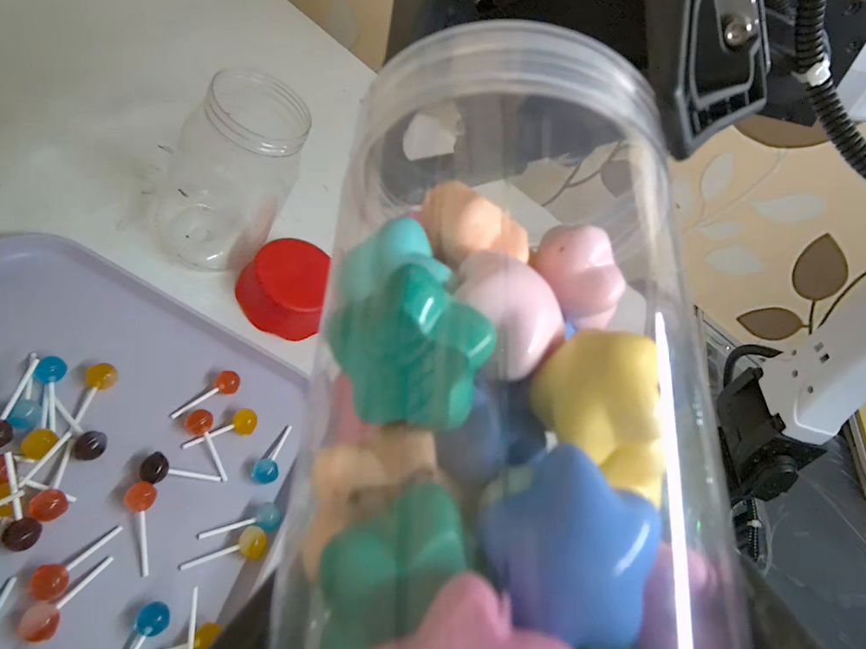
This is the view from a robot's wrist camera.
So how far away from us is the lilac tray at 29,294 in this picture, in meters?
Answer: ~0.341 meters
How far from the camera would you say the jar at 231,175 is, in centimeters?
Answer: ~36.6 centimeters
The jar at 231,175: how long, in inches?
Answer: ~5.4 inches
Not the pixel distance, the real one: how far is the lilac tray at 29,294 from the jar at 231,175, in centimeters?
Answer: ~12.9 centimeters
